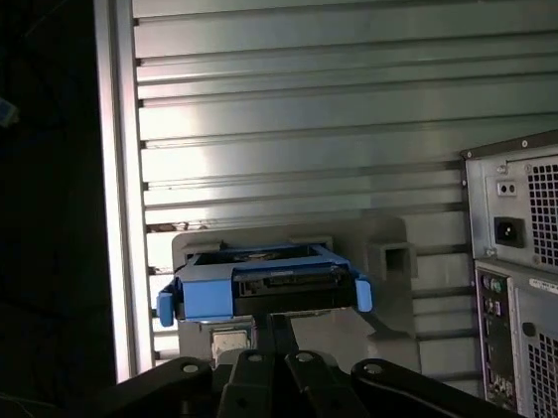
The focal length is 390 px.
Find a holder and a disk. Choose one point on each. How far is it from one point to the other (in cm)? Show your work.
Holder: pixel (387, 259), depth ≈ 34.7 cm
Disk: pixel (264, 284), depth ≈ 21.5 cm
Offset across the image ≈ 11.7 cm
Depth offset = 34.7 - 21.5 = 13.2 cm
Straight-line distance = √(offset across the image² + depth offset²) = √(11.7² + 13.2²) = 17.6 cm
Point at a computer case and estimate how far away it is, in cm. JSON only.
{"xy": [521, 269], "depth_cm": 30.3}
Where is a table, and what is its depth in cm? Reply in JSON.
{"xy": [304, 91], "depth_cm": 37.5}
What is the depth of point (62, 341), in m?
1.195
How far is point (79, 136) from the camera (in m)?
1.214
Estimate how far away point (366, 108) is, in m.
0.374
